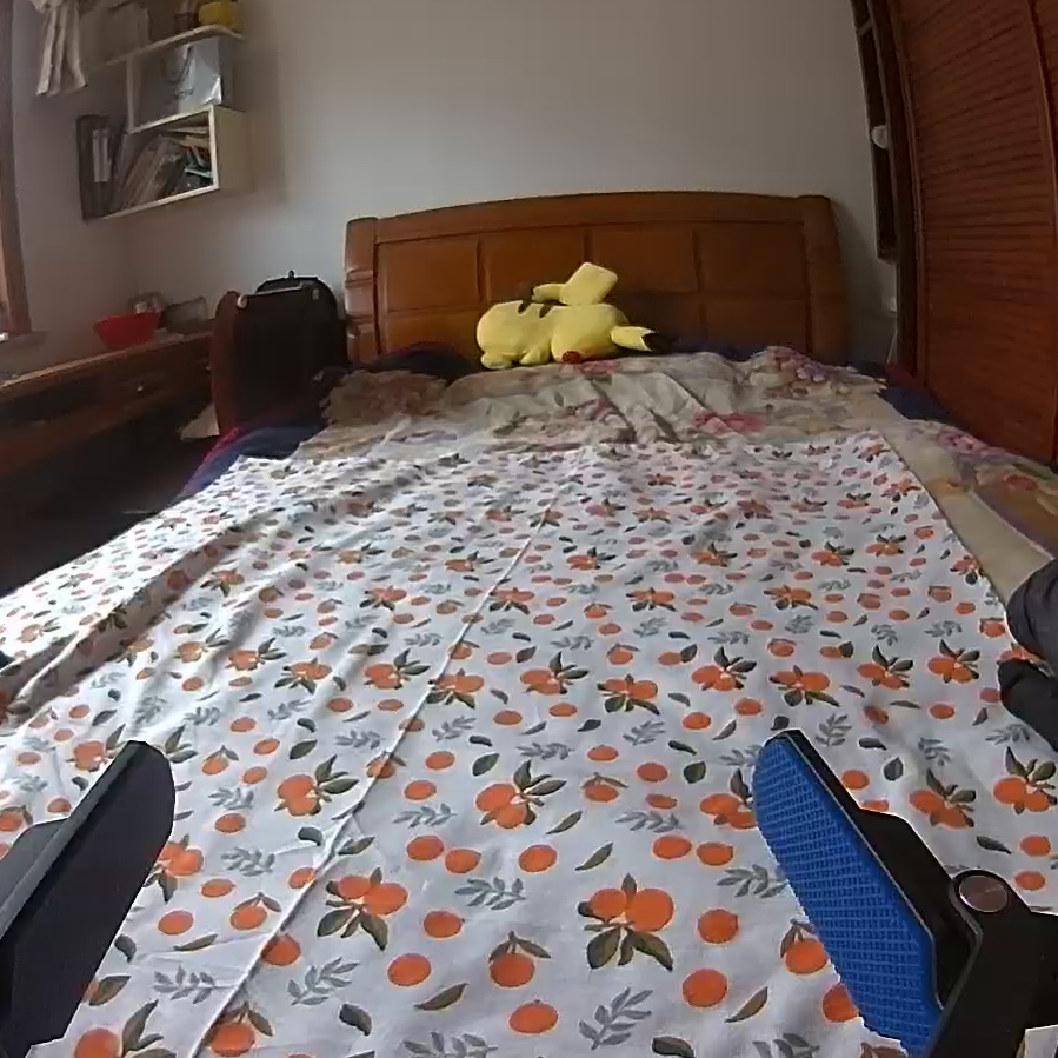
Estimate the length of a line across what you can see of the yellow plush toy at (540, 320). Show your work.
Real span ≈ 37.6 cm
Endpoints: (477, 333), (613, 306)
Apparent span = √((613 - 477)² + (333 - 306)²) = 139 px
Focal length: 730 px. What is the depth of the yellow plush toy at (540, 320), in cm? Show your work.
Depth = focal length × real span / apparent span = 730 × 37.6 / 139 = 197.5 cm
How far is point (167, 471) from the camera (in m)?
1.707
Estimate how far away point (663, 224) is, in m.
1.919
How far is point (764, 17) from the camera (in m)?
1.661
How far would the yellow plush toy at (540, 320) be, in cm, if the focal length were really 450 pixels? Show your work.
Depth = focal length × real span / apparent span = 450 × 37.6 / 139 = 121.7 cm
